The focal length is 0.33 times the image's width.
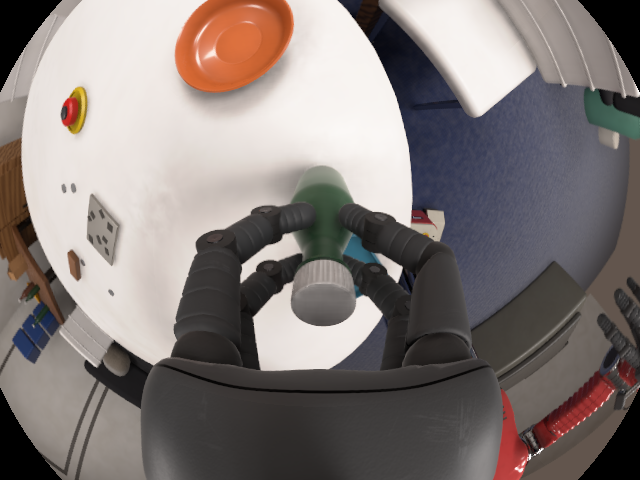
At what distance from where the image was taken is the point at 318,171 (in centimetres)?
19.5

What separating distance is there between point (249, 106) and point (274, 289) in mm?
197

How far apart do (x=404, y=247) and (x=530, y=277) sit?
248.1cm

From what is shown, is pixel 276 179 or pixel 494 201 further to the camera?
pixel 494 201

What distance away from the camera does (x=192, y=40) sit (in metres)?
0.128

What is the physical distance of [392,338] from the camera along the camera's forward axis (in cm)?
8.6

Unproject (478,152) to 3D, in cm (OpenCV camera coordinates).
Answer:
(87.2, -48.1, 87.0)

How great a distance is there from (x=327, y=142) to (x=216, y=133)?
131 millimetres

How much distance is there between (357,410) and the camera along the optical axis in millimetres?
24

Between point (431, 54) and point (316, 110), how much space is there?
0.477m

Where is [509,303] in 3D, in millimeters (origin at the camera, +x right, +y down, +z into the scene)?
(1936, 649, 1488)

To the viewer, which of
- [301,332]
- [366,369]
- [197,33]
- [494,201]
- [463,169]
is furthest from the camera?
[366,369]

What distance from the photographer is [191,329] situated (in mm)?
43

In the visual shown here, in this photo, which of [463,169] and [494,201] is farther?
[494,201]

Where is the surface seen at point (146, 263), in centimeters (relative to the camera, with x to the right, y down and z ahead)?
(-33.1, 4.5, 30.9)

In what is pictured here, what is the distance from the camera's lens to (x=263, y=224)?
9.7cm

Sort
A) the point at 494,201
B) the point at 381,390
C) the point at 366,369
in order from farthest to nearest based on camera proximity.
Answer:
the point at 366,369
the point at 494,201
the point at 381,390

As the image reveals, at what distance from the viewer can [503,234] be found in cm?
112.7

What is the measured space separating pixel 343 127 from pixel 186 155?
0.195 m

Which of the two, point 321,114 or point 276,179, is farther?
point 276,179

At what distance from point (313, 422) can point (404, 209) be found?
0.881 feet

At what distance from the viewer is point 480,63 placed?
315mm

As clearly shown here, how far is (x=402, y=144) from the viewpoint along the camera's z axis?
0.218 metres
